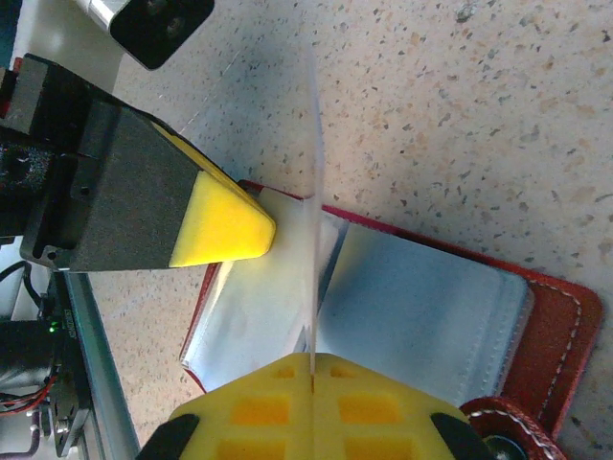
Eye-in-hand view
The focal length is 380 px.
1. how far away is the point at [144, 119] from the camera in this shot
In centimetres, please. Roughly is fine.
12 centimetres
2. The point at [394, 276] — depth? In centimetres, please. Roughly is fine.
11 centimetres
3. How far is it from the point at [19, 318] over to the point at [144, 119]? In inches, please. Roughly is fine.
25 inches
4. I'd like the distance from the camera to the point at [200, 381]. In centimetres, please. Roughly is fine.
18 centimetres
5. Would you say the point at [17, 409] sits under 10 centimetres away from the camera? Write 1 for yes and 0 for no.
0
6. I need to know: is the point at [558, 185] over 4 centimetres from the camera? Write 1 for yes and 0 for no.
1
